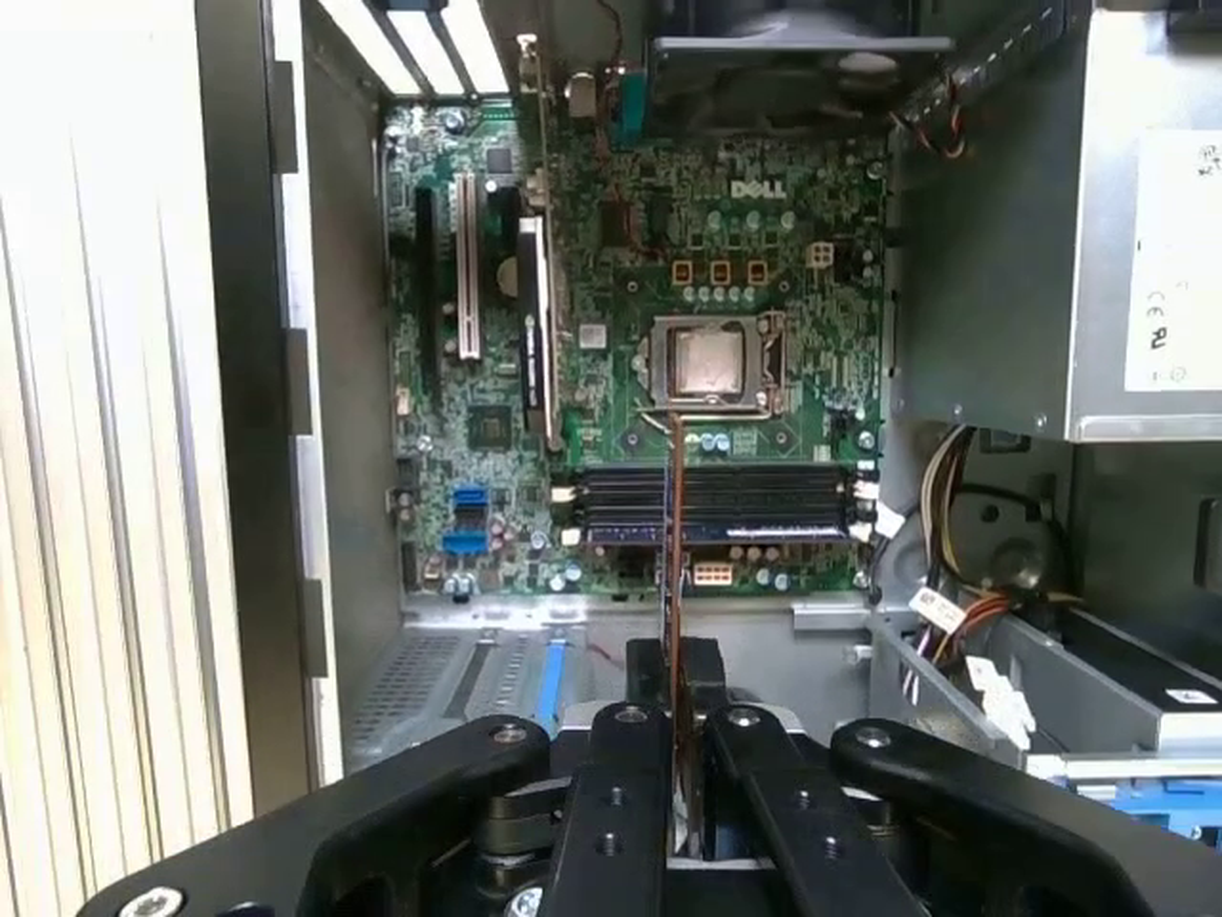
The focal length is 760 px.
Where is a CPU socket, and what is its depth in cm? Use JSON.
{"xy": [711, 363], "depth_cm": 37.2}
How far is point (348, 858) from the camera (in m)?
0.086
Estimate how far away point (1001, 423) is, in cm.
28.0
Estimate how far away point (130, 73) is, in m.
0.367
